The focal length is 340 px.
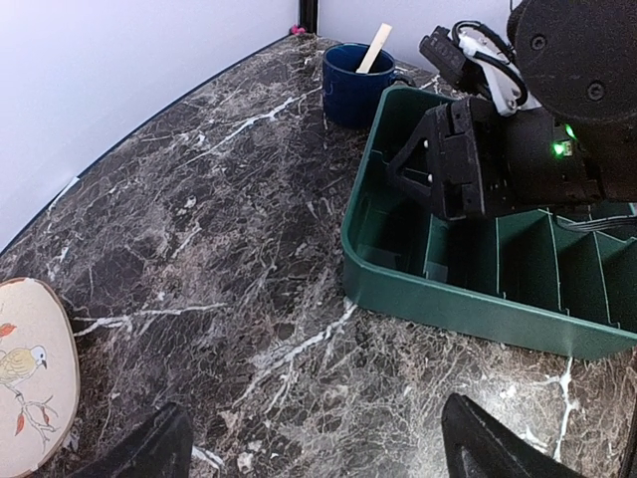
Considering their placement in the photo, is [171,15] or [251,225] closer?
[251,225]

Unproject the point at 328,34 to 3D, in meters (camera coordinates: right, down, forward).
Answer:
(0.042, -0.460, 0.670)

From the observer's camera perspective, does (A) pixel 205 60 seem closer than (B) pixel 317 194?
No

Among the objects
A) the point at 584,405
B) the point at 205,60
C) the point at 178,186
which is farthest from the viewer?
the point at 205,60

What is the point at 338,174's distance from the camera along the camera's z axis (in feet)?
1.23

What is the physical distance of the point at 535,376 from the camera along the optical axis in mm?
246

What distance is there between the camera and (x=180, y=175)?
1.227ft

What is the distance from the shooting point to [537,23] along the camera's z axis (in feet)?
0.24

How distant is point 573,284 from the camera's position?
268 mm

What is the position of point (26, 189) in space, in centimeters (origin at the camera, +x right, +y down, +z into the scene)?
(-35.8, -6.4, 32.5)

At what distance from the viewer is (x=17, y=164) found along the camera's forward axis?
11.82 inches

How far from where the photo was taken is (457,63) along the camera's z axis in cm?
18.2

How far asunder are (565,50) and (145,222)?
366mm

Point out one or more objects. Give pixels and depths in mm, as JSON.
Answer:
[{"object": "bird", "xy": [30, 373], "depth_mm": 225}, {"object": "blue mug", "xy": [353, 84], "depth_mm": 362}]

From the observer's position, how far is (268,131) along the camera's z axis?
0.42 metres

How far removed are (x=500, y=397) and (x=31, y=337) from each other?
0.43m

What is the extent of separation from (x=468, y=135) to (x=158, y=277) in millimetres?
279

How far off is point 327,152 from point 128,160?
0.25 m
